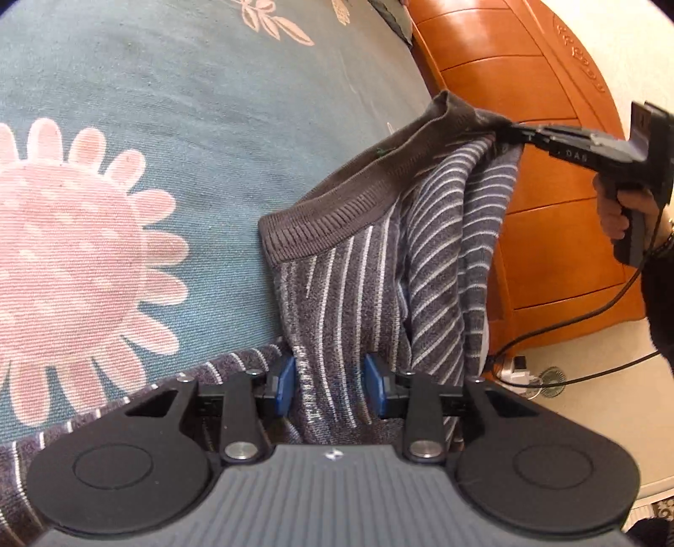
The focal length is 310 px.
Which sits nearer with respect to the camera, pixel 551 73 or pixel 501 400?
pixel 501 400

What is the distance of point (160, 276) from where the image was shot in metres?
0.12

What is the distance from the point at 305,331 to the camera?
139mm

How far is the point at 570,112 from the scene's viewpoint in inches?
24.73

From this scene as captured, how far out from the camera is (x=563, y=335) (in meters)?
0.75

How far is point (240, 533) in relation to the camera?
1.51 inches

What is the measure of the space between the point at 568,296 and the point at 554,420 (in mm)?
874

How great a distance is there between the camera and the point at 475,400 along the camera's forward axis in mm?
78

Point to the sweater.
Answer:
(379,236)

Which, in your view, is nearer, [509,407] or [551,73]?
[509,407]

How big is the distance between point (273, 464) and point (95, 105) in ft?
0.51

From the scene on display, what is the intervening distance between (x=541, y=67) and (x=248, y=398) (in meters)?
1.14

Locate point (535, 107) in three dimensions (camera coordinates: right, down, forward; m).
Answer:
(0.595, -0.520, 0.671)

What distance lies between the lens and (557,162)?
65.9 centimetres

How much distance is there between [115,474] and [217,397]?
44mm

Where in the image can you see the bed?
(211, 126)

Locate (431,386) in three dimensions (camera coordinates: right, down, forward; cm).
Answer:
(3.1, 3.2, 9.1)

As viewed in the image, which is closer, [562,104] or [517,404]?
[517,404]

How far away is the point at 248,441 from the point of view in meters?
0.06
